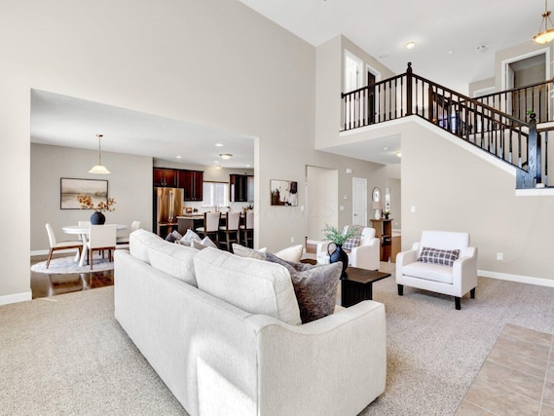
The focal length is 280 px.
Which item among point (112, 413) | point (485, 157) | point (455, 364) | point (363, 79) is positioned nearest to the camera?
point (112, 413)

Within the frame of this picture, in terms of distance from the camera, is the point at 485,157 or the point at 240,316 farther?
the point at 485,157

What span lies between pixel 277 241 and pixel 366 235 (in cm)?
219

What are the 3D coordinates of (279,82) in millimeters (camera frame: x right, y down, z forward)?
(60, -2783, 6310)

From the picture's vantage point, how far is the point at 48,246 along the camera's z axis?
6706 mm

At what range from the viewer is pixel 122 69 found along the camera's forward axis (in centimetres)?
405

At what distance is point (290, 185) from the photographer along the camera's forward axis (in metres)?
6.63

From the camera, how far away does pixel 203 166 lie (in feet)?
33.5

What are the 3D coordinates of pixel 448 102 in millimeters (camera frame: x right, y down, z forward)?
(3245, -1994, 5451)

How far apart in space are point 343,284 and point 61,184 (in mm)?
7225

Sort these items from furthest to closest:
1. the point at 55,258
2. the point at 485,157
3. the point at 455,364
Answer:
the point at 55,258 > the point at 485,157 > the point at 455,364

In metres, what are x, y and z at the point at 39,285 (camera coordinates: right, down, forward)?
(-3.39, 1.11, 4.00)

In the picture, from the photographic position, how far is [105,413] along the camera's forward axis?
63.0 inches

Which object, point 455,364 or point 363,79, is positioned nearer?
point 455,364

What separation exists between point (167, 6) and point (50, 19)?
170cm

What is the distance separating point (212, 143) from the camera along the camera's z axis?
6.54 metres

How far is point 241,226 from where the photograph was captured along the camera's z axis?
7525 millimetres

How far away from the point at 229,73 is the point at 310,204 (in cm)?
466

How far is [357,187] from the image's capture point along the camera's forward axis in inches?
350

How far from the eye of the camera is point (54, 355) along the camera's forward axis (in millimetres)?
2210

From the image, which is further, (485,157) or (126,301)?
(485,157)

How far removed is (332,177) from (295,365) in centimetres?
728

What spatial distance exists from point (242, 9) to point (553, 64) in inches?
253
